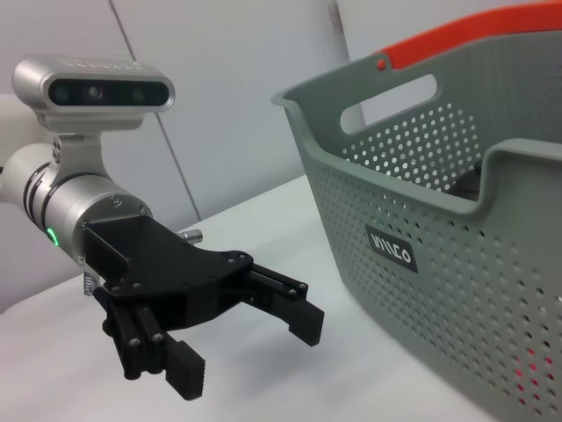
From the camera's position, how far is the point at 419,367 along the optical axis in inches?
15.46

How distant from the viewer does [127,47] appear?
700 millimetres

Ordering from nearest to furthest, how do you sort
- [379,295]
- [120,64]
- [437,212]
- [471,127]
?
1. [437,212]
2. [120,64]
3. [379,295]
4. [471,127]

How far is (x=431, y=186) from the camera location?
56.4cm

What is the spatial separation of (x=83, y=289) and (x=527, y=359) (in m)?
0.510

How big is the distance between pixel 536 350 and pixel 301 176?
23.93 inches

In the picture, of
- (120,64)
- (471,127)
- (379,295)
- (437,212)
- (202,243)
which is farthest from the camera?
(202,243)

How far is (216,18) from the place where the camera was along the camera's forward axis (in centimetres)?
73.8

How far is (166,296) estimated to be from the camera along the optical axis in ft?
0.995

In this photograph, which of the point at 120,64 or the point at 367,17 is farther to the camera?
the point at 367,17

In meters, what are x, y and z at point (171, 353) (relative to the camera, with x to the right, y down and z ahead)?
(-0.057, 0.070, 0.265)

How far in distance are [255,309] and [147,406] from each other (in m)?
0.134

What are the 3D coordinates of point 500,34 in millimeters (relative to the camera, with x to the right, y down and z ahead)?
(201, -168, 505)

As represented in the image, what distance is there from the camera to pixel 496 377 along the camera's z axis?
12.00 inches

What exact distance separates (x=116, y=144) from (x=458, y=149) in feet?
1.467

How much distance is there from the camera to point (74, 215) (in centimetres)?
35.7

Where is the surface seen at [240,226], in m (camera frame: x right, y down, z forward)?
(-0.064, 0.018, 0.727)

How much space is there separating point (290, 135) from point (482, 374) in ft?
1.891

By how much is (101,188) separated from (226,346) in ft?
0.641

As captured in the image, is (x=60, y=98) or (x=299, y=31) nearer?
(x=60, y=98)

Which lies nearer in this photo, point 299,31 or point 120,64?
point 120,64

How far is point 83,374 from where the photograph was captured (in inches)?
20.49

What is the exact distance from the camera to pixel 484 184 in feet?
0.766
